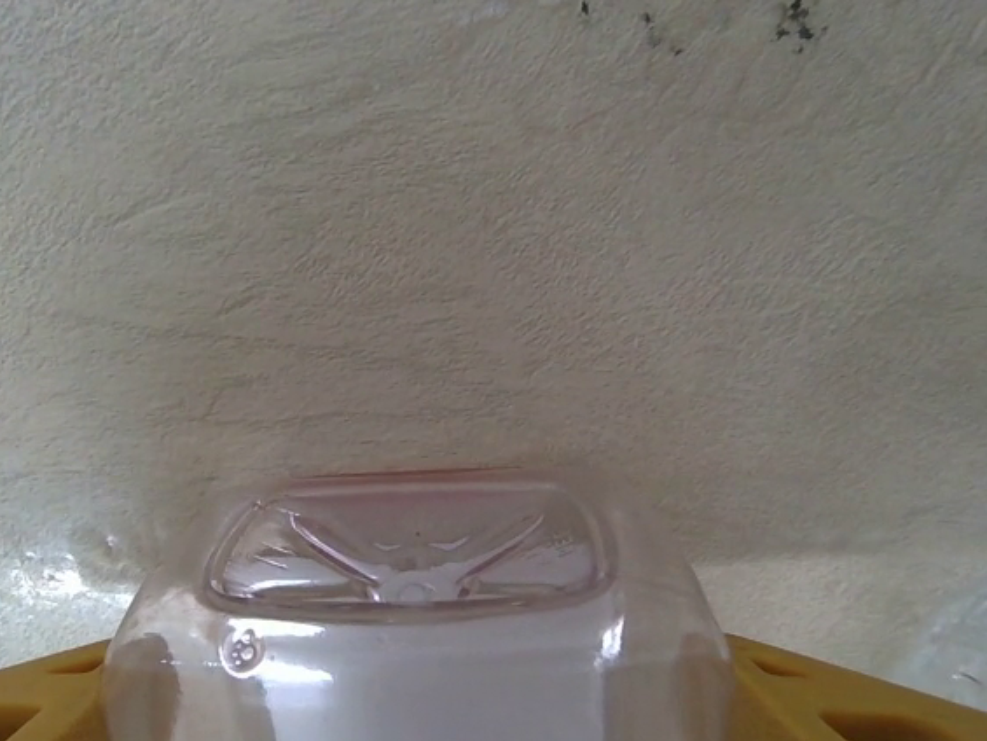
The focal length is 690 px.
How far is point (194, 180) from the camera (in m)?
0.088
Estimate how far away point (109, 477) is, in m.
0.102
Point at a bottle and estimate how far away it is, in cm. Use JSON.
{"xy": [413, 701], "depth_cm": 7.2}
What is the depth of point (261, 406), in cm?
9.8
